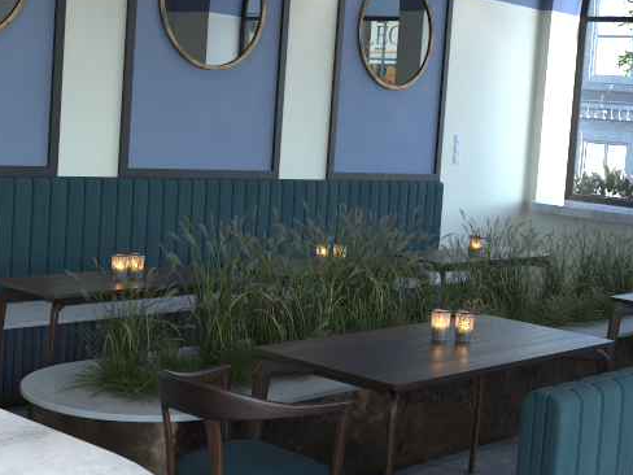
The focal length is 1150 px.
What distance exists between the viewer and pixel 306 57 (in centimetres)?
805

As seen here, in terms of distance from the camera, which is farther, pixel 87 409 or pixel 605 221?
pixel 605 221

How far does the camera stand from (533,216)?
10.1m

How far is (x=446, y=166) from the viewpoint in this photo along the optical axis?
9.32m

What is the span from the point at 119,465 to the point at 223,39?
5999mm

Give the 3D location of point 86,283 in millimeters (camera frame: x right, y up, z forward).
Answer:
(-1058, -212, 5500)

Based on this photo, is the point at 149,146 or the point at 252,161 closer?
the point at 149,146

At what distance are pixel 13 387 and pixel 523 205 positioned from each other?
5404 millimetres

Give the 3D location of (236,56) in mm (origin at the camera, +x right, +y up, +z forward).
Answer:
(-514, 1180, 7583)

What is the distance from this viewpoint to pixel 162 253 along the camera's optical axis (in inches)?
287

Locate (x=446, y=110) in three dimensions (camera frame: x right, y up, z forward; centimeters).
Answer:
(105, 102, 924)

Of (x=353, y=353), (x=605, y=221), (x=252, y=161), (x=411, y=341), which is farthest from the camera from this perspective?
(x=605, y=221)

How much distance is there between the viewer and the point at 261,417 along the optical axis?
3569 millimetres

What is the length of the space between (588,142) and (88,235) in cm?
516

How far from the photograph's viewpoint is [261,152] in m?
7.86

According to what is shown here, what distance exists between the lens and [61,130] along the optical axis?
6755 mm

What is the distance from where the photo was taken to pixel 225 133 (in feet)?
25.0

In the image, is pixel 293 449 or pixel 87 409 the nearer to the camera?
pixel 87 409

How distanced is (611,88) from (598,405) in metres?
7.52

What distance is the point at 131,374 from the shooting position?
4.65m

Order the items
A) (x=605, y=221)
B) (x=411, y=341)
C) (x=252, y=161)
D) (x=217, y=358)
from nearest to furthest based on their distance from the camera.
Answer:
(x=411, y=341) < (x=217, y=358) < (x=252, y=161) < (x=605, y=221)

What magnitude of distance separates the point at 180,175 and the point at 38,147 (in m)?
1.00

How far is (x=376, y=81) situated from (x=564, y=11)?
249 centimetres
